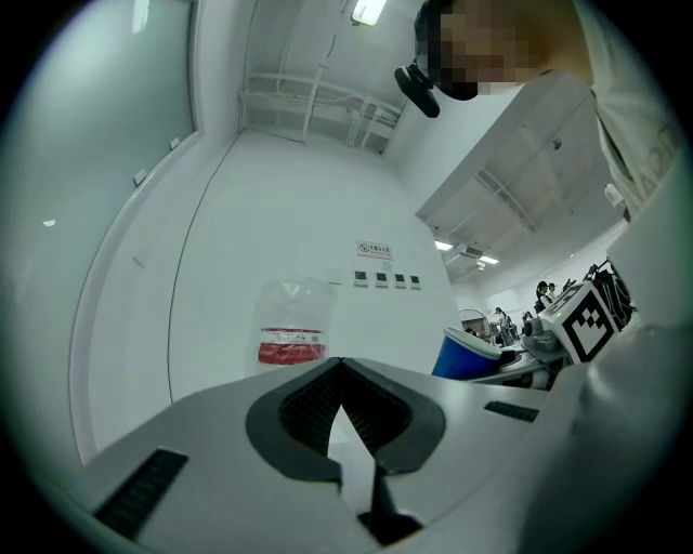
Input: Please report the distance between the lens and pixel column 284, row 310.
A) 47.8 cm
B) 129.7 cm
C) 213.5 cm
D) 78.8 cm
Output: A) 47.8 cm
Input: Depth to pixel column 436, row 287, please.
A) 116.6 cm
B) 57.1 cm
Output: A) 116.6 cm
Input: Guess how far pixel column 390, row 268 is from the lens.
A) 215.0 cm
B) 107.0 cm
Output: B) 107.0 cm
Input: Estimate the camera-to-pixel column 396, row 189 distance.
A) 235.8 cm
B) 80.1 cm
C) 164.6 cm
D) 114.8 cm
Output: C) 164.6 cm
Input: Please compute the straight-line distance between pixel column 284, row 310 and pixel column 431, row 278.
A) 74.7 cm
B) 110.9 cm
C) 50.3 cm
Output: B) 110.9 cm
